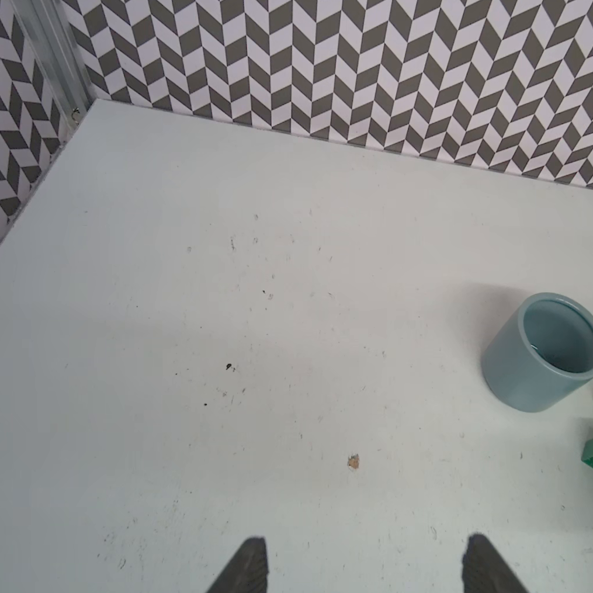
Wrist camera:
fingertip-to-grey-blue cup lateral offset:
Right: 14.5 cm
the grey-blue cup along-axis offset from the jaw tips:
19.8 cm
